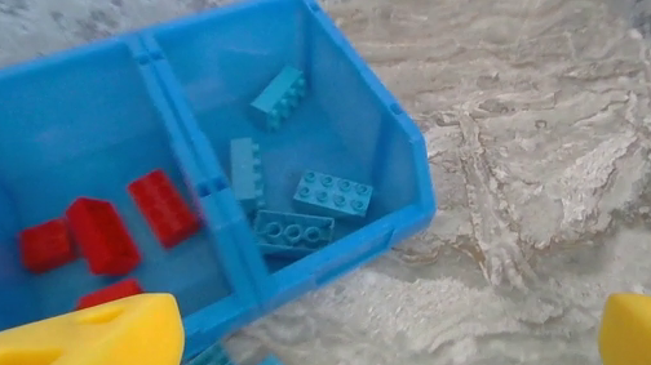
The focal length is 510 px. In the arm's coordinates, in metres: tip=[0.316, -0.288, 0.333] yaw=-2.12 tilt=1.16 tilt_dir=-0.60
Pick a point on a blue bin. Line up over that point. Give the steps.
Blue bin: pixel (67, 125)
Where the gripper would land: below the picture
Gap right in the picture ≈ -0.247 m
Gap up in the picture ≈ 0.251 m
Picture right, in the arm's axes = (cos(yaw), sin(yaw)) = (cos(-2.12), sin(-2.12)) = (-0.522, -0.853)
Picture up, in the arm's axes = (-sin(yaw), cos(yaw)) = (0.853, -0.522)
Move = gap right · picture right + gap up · picture up = -0.247 · (-0.522, -0.853) + 0.251 · (0.853, -0.522) = (0.343, 0.080) m
Goal = tip + move = (0.316, -0.288) + (0.343, 0.080) = (0.659, -0.208) m
Distance to move = √(0.343² + 0.080²) = 0.352 m
Already lined up (within 0.02 m)? 0.352 ≥ 0.02, so no
